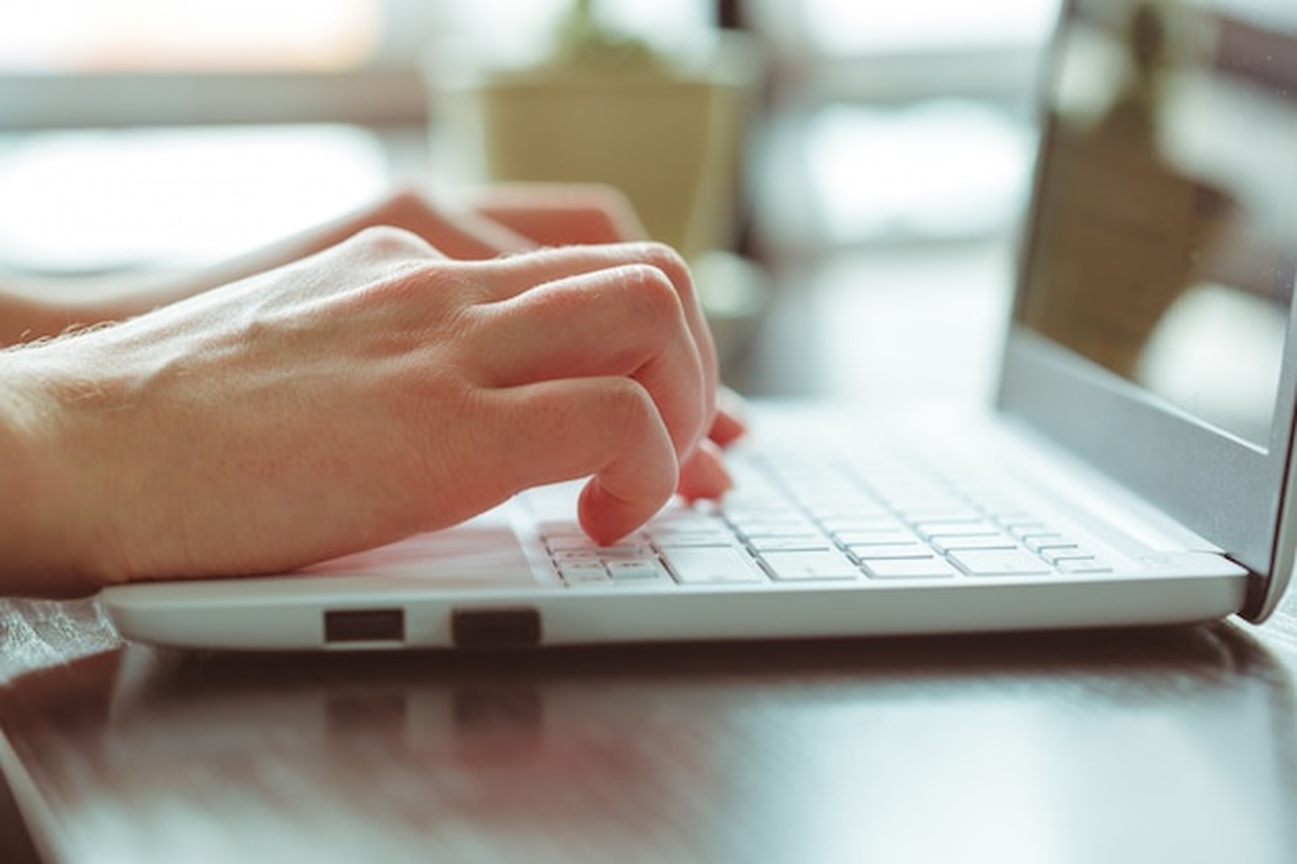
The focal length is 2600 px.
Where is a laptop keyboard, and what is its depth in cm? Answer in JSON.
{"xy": [829, 533], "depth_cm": 49.4}
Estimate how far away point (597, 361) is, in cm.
47.9
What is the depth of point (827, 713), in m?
0.435
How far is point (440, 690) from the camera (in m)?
0.444
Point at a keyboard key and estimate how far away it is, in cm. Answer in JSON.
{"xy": [999, 562], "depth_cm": 47.4}
